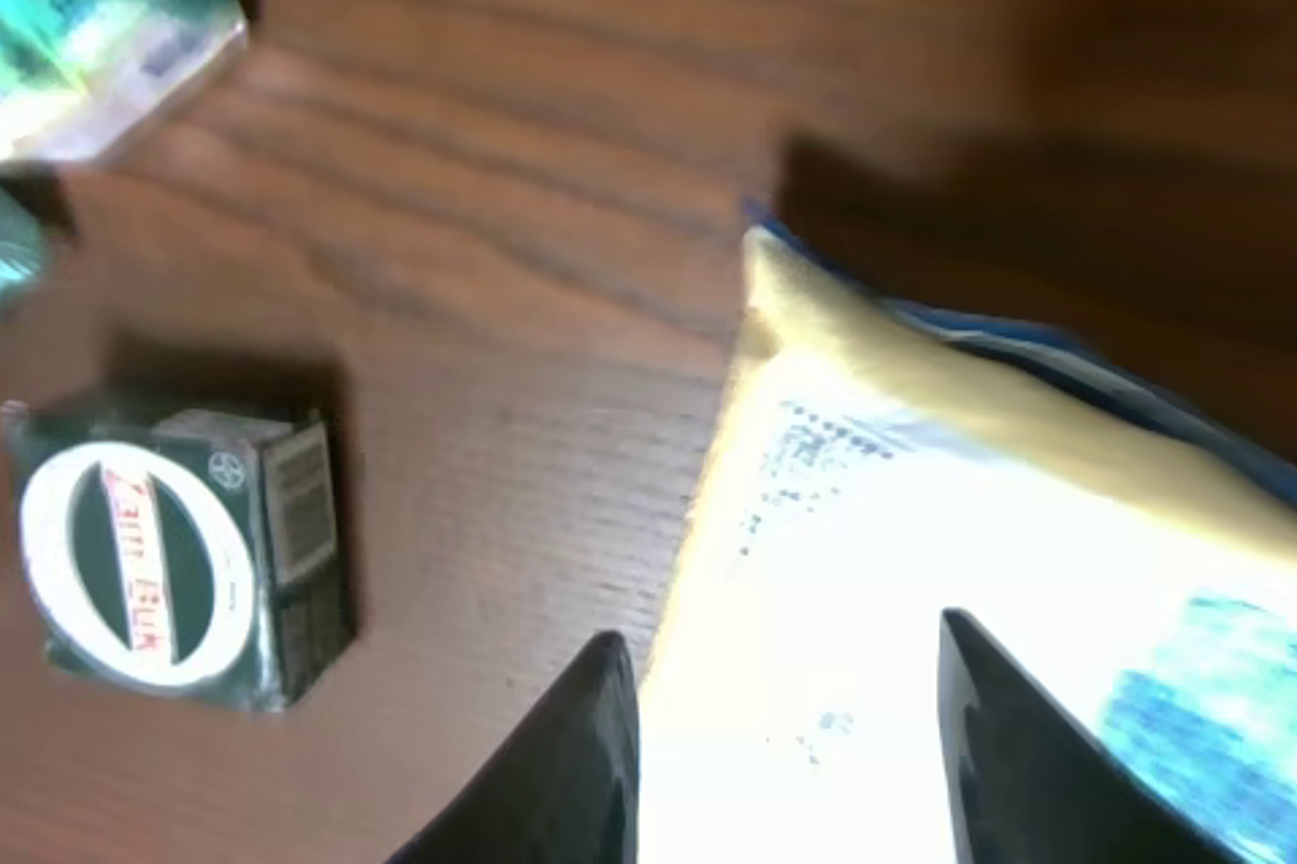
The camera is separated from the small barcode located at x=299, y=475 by 7 in.
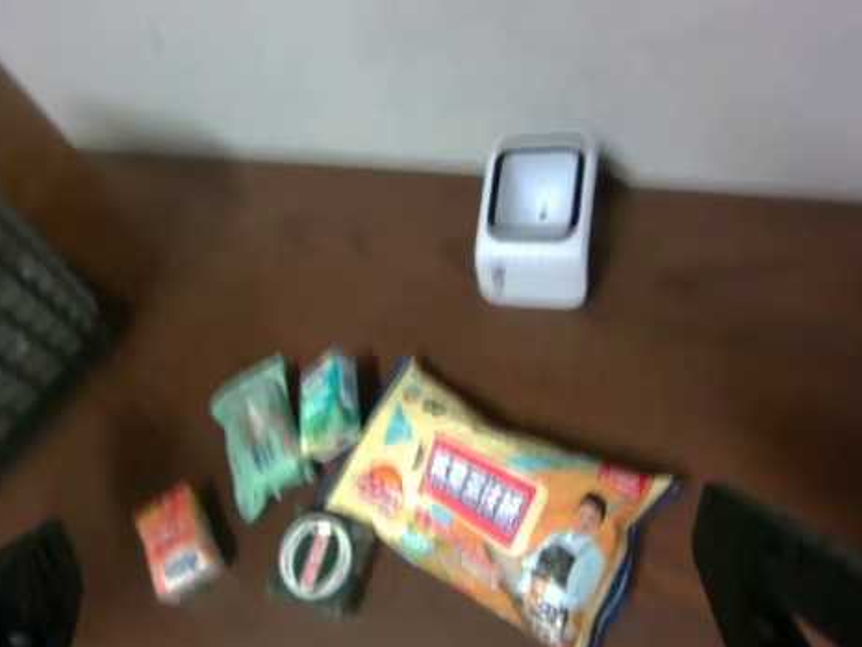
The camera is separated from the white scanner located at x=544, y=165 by 19 in.
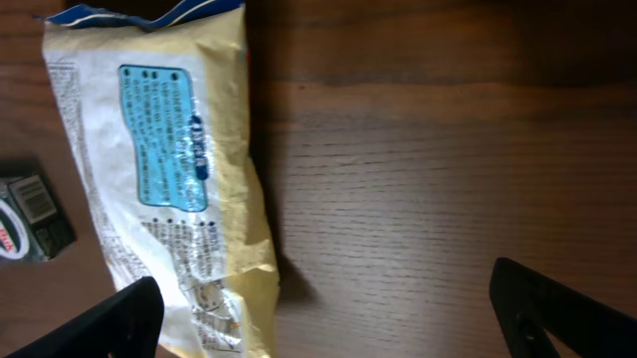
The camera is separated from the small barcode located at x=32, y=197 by 9 in.
